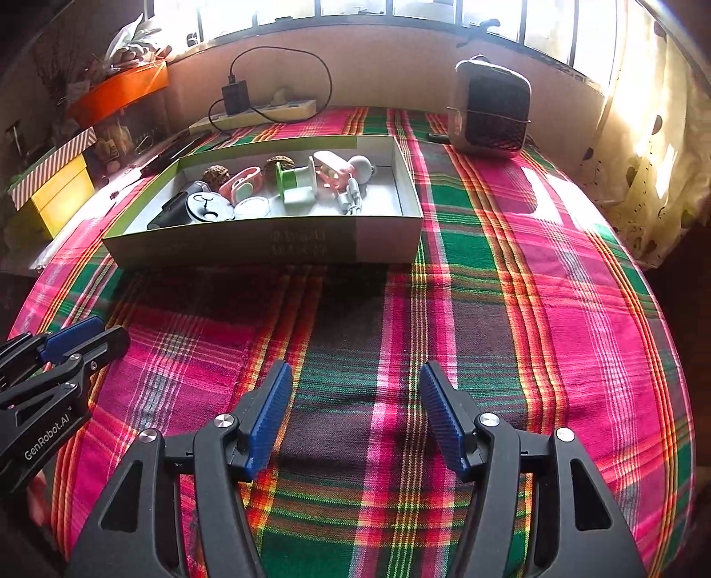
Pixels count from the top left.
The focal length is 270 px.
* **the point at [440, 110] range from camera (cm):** 45.9
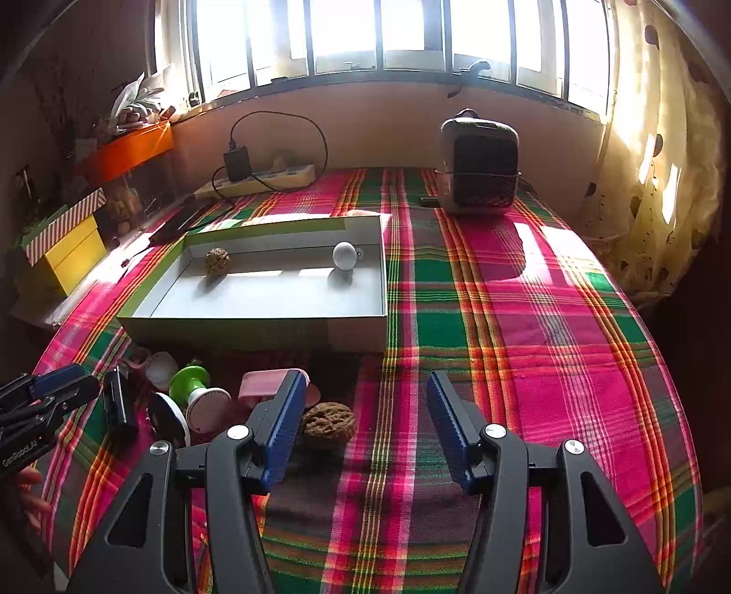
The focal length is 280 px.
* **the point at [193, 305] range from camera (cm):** 24.2
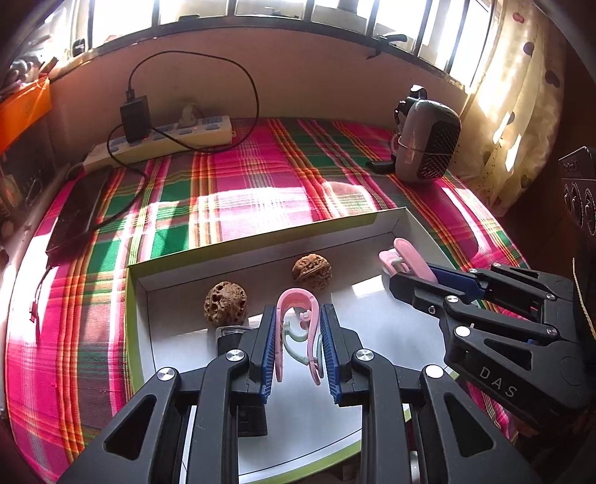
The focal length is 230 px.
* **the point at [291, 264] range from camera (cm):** 18.5
